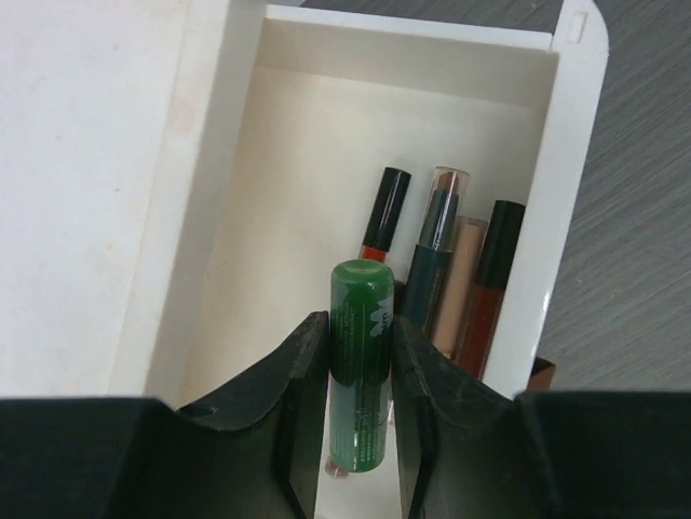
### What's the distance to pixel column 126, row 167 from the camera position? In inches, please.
approx. 7.4 inches

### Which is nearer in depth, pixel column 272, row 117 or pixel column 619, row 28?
pixel column 272, row 117

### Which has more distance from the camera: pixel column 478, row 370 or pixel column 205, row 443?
pixel column 478, row 370

